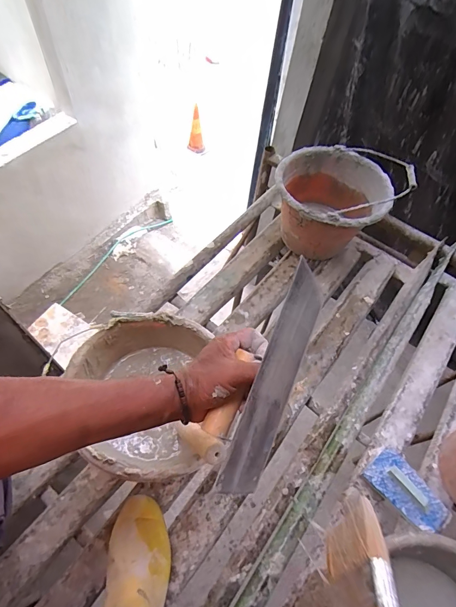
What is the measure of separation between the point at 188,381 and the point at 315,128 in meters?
1.981

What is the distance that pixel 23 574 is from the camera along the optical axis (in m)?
0.555

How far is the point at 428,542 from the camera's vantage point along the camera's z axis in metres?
0.489

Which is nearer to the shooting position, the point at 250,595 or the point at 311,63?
the point at 250,595

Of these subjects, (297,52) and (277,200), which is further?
(297,52)

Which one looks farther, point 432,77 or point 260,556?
point 432,77

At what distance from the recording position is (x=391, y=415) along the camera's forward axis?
2.550ft

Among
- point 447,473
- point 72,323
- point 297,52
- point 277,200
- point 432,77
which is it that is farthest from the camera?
point 72,323

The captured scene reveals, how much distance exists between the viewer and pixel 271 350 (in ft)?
1.143

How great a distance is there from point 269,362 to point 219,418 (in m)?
0.090

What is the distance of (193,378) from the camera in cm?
36.2

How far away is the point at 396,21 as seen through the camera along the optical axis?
5.736 ft

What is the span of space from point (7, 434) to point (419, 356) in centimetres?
88.0

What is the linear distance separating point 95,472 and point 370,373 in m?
0.636

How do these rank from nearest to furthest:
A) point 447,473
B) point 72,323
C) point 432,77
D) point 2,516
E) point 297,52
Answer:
point 2,516 < point 447,473 < point 297,52 < point 432,77 < point 72,323

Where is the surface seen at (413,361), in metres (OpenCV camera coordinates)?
(0.453, 0.142, 0.859)

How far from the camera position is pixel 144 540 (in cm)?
55.8

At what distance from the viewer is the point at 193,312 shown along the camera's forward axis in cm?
85.4

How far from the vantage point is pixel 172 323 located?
0.619m

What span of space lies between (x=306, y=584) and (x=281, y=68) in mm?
2509

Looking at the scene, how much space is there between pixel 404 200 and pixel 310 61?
1114 mm

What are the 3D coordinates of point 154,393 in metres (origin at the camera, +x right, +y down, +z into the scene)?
(-0.074, 0.092, 0.344)

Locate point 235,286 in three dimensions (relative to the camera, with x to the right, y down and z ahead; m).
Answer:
(0.019, -0.045, 0.906)
